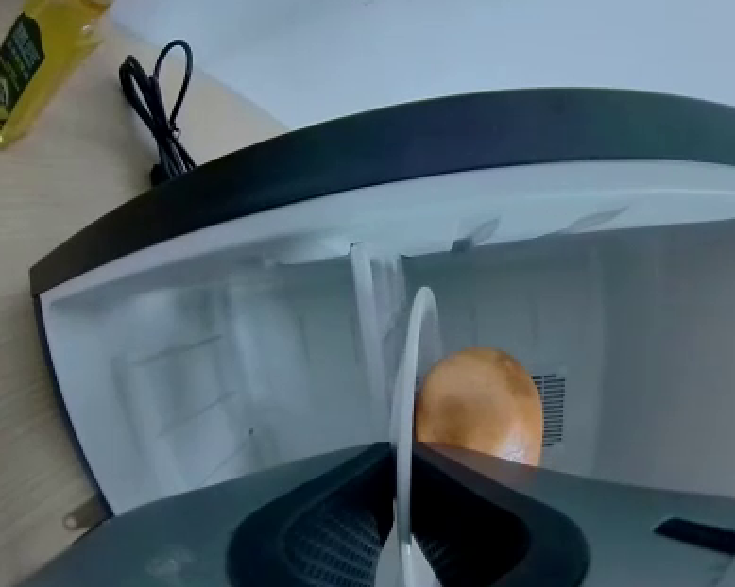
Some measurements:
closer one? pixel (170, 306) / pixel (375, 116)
Pixel (375, 116) is the nearer one.

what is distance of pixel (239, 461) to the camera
Close to 26.2cm.

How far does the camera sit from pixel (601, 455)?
The depth is 21.7cm.

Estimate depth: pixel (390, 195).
It's roughly 6.9cm from the lens.

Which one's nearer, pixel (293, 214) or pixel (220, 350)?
It looks like pixel (293, 214) is nearer.

